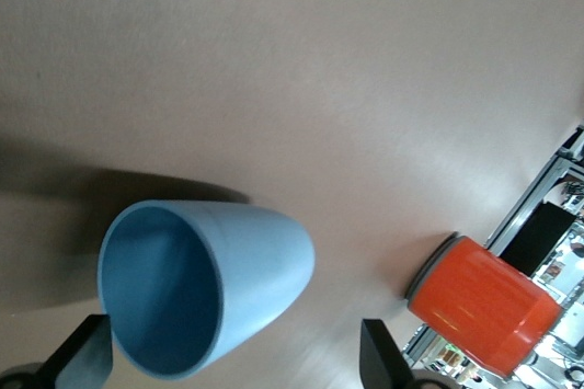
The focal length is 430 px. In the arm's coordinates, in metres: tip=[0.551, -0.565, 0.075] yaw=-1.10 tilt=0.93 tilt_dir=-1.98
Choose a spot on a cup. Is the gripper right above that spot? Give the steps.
Cup: at (238, 265)
Going straight down, the gripper lands at: (221, 325)
Offset right in the picture ≈ 0.020 m
Offset up in the picture ≈ 0.008 m
Picture right, in the arm's axes = (cos(yaw), sin(yaw)) = (cos(-1.10), sin(-1.10)) = (0.454, -0.891)
Picture up, in the arm's axes = (-sin(yaw), cos(yaw)) = (0.891, 0.454)
Move = offset right · picture right + offset up · picture up = 0.020 · (0.454, -0.891) + 0.008 · (0.891, 0.454) = (0.016, -0.014) m
Goal = tip + move = (0.551, -0.565) + (0.016, -0.014) = (0.567, -0.579) m
Distance to move = √(0.016² + (-0.014)²) = 0.021 m
Lined up (within 0.02 m)? 0.021 ≥ 0.02, so no
